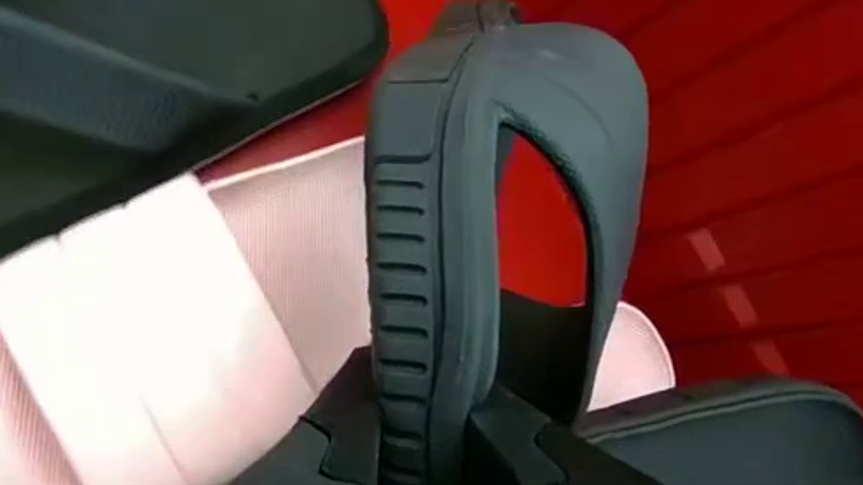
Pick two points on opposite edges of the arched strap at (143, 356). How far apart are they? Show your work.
Real size ≈ 7.2 cm
Opposite edges: (42, 407), (264, 296)
Apparent size = √((264 - 42)² + (407 - 296)²) = 248 px
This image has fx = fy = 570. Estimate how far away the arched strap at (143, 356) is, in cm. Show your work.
Depth = focal length × real size / apparent size = 570 × 7.2 / 248 = 16.5 cm
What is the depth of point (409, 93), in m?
0.086
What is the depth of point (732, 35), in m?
0.227
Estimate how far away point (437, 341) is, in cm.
8.2
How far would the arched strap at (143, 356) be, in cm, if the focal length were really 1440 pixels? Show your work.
Depth = focal length × real size / apparent size = 1440 × 7.2 / 248 = 41.8 cm
